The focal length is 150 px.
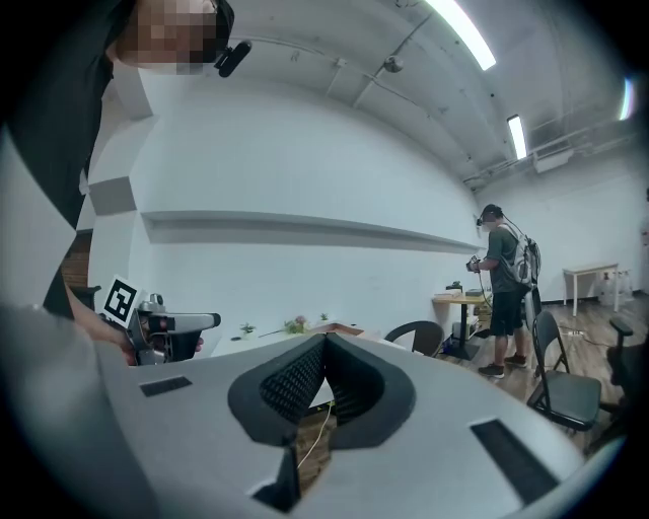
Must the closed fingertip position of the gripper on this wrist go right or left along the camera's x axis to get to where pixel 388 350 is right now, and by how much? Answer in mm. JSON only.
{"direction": "right", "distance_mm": 43}

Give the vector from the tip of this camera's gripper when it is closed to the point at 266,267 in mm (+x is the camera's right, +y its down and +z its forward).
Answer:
(-379, 1, 851)

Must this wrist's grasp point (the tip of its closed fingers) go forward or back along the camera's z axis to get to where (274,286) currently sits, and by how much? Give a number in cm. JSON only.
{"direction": "forward", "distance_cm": 85.4}

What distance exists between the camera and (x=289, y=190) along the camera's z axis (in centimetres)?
93.3

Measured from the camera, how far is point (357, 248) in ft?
4.179

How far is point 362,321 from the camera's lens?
1189 mm

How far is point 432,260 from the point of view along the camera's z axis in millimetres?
1757

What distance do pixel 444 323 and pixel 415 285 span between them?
92.6 cm

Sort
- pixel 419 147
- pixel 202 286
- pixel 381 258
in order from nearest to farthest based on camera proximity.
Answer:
pixel 202 286 < pixel 381 258 < pixel 419 147

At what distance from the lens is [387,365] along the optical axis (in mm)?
61

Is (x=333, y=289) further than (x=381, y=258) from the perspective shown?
No

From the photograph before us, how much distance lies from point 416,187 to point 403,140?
825 mm

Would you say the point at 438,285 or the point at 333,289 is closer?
the point at 333,289

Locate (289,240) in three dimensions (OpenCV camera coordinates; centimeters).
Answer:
(-25.2, -12.5, 104.8)

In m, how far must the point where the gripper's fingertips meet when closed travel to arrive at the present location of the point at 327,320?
0.971

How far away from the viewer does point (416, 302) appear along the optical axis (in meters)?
1.506

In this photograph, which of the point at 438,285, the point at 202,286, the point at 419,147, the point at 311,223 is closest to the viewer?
the point at 202,286

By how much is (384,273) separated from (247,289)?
3.717 ft

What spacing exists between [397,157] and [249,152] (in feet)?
5.230

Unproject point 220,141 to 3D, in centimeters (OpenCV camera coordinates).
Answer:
(-71.8, -80.2, 77.6)

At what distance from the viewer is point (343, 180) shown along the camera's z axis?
113.0cm

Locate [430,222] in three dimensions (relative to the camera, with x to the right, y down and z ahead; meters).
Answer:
(1.231, -0.428, 1.591)

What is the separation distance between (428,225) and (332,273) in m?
1.293

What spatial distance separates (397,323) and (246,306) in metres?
1.308

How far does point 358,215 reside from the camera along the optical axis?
1.130 meters

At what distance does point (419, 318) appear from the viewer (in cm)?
149.8

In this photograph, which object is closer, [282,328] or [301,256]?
[282,328]
